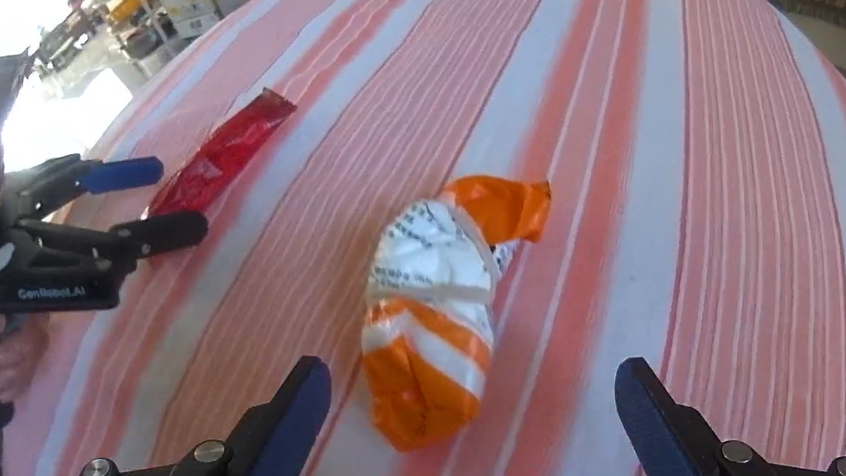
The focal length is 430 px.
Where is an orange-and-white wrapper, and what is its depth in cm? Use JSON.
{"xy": [440, 260], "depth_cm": 13.8}
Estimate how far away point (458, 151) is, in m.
0.21
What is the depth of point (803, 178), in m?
0.16
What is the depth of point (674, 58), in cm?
22.2
